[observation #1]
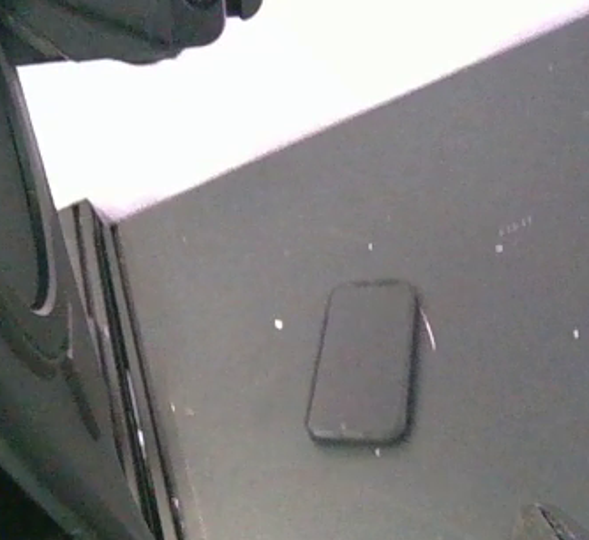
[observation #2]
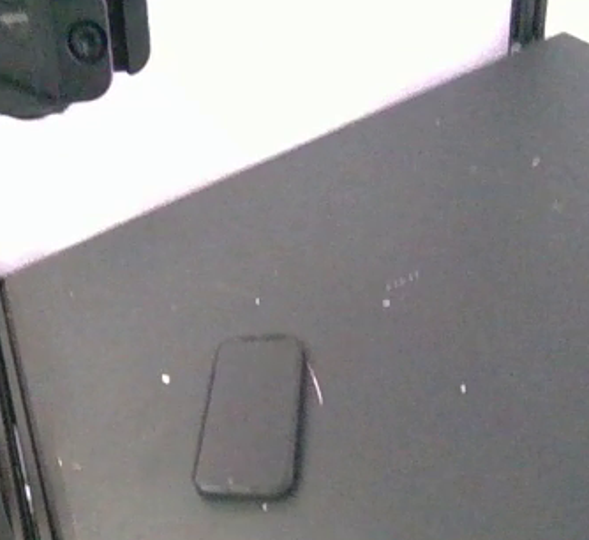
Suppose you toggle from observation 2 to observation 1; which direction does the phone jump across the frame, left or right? Right
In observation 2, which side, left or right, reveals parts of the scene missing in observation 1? Right
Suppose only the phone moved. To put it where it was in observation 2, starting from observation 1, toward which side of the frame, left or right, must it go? Left
